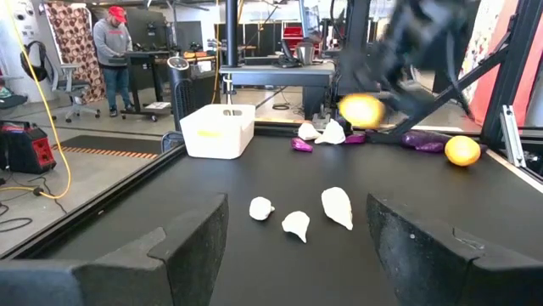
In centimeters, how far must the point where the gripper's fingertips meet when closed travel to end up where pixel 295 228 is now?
26.5

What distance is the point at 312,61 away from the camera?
113.7cm

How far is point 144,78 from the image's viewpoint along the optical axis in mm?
3909

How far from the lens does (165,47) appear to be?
371.4 cm

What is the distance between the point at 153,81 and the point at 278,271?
4.18 meters

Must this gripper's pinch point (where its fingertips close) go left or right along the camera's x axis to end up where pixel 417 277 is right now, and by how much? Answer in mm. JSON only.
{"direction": "right", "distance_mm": 29}

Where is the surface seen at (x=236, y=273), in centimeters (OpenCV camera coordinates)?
(-4.2, 13.3, 30.9)

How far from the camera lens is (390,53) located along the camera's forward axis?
15.70 inches

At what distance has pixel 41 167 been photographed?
2399mm

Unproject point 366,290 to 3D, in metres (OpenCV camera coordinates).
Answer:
(0.097, 0.140, 0.285)

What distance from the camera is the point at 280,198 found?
462 millimetres

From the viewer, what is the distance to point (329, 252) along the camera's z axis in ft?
1.11

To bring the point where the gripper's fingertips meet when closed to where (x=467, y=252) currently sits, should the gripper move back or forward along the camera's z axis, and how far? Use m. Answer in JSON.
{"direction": "back", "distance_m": 0.048}

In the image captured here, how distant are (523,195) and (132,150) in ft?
10.14

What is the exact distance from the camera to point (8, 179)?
231.1cm

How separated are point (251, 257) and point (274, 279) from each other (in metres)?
0.04

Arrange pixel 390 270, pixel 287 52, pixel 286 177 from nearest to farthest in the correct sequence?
pixel 390 270 < pixel 286 177 < pixel 287 52

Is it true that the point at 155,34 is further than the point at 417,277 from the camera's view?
Yes

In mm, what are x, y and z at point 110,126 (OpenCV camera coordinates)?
(-2199, -395, 3678)

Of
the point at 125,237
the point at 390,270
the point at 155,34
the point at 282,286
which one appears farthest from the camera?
the point at 155,34

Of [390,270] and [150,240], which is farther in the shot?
[390,270]

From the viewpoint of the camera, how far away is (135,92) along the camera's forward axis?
3.78 metres

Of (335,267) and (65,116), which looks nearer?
(335,267)

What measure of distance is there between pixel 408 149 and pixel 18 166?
3.10 m

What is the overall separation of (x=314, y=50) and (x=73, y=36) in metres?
5.06

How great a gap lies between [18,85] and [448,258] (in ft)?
16.36

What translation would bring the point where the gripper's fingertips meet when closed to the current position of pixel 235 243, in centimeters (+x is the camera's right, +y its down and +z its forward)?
(-6.0, 9.5, 24.7)
